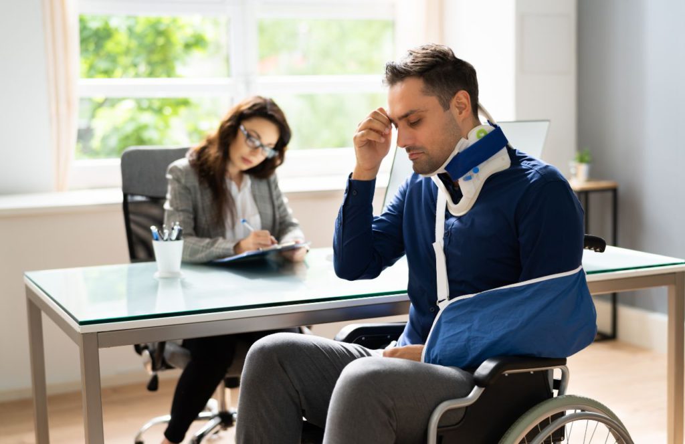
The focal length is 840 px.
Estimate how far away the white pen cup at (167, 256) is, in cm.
218.9
